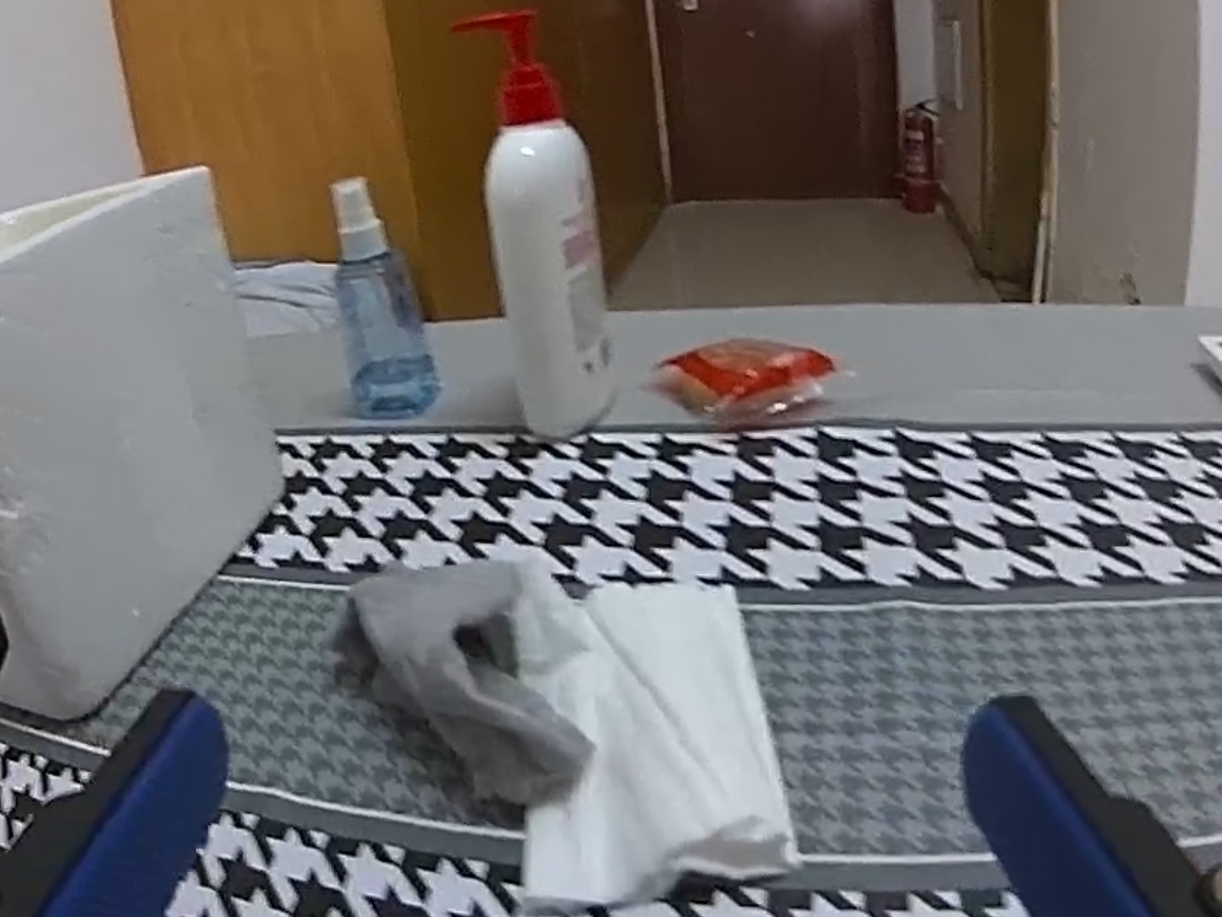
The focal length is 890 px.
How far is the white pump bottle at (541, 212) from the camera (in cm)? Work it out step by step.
Actual span ≈ 19.8 cm
Edges: (508, 12), (578, 431)
Span in pixels = √((578 − 508)² + (431 − 12)²) = 425 px
Distance from the camera = focal length × actual span / span in pixels = 890 × 19.8 / 425 = 41.5 cm
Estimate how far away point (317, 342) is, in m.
0.599
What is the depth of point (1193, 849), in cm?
17.9
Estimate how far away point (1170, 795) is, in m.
0.197
